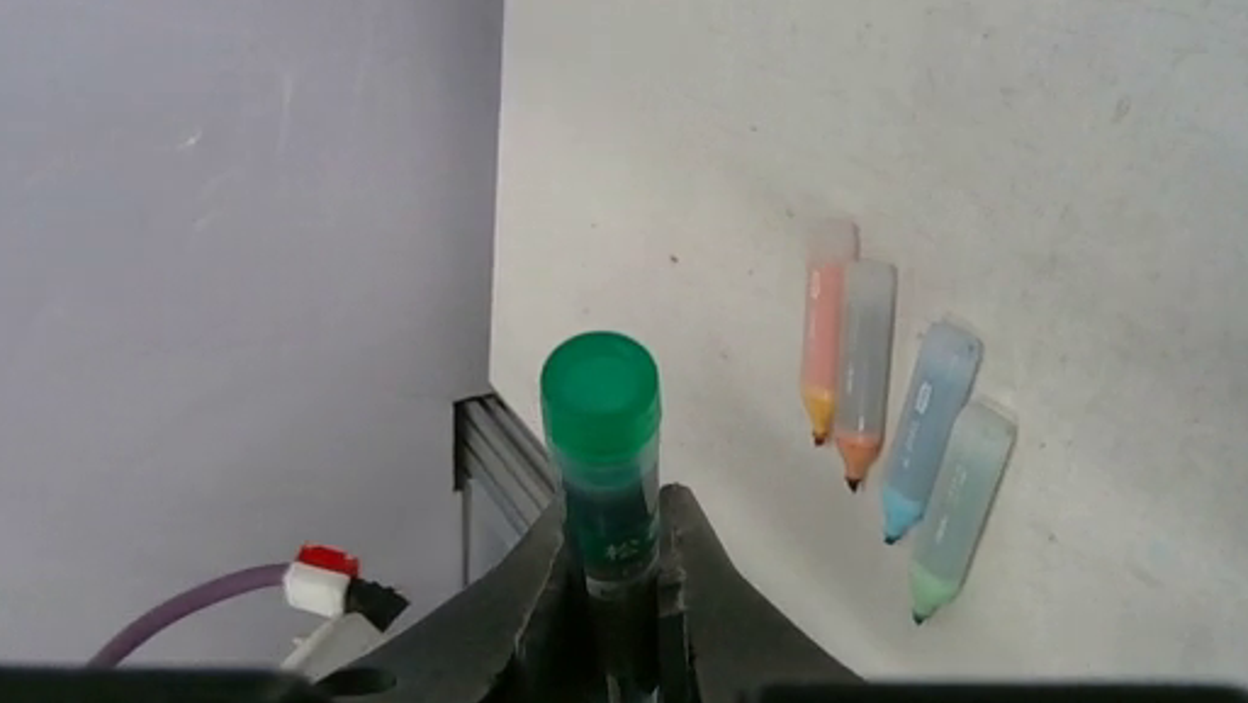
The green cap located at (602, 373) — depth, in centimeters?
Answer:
approx. 8.7 centimeters
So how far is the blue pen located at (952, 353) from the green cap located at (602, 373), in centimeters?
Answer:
approx. 30.0 centimeters
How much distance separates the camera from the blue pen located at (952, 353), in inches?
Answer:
approx. 14.3 inches
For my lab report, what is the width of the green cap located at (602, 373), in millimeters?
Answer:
approx. 10 millimeters
